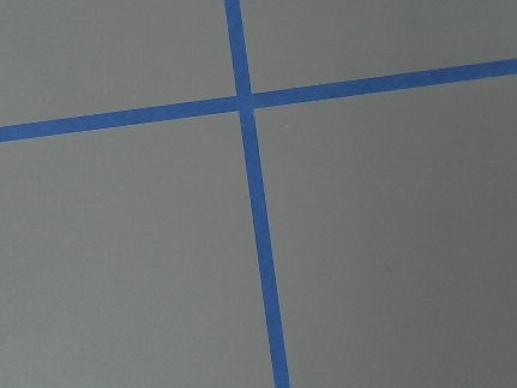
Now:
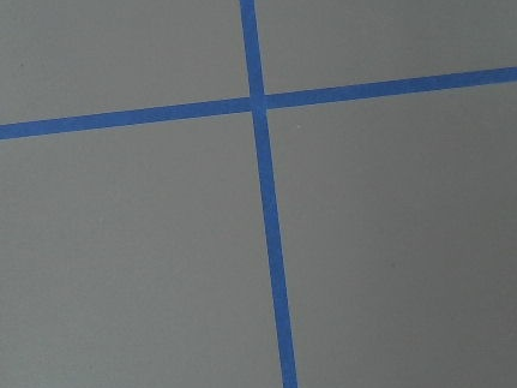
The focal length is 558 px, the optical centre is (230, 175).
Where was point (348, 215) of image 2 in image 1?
[340, 217]
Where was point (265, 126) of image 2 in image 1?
[253, 126]
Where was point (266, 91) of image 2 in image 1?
[254, 90]
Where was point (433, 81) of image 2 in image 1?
[428, 75]
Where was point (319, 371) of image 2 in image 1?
[313, 377]
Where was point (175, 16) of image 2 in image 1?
[157, 12]
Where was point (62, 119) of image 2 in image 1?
[42, 123]
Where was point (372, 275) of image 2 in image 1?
[366, 278]
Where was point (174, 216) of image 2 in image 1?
[160, 222]
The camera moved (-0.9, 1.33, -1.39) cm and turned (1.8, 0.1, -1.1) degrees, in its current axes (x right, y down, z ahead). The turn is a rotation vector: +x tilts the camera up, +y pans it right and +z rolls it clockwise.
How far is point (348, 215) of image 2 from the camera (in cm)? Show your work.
In image 1: (340, 217)
Lens distortion: small
Without the rotation = (340, 217) rotated by (-1.8, -0.1, 1.1) degrees = (338, 237)
Disparity in y = 237 - 215 = 22 px
Pixels from centre = 237 - 175 = 62 px
Depth = (focal length · move down - pixels from centre · move ahead) / disparity = (558 · 1.33 - 62 · (-1.39)) / 22 = (742.14 - (-86.18)) / 22 = 828.32 / 22 = 37.7 cm
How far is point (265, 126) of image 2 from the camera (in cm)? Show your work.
In image 1: (253, 126)
Lens distortion: small
Without the rotation = (253, 126) rotated by (-1.8, -0.1, 1.1) degrees = (253, 144)
Disparity in y = 144 - 126 = 18 px
Pixels from centre = 144 - 175 = -31 px
Depth = (focal length · move down - pixels from centre · move ahead) / disparity = (558 · 1.33 - (-31) · (-1.39)) / 18 = (742.14 - 43.09) / 18 = 699.05 / 18 = 38.8 cm
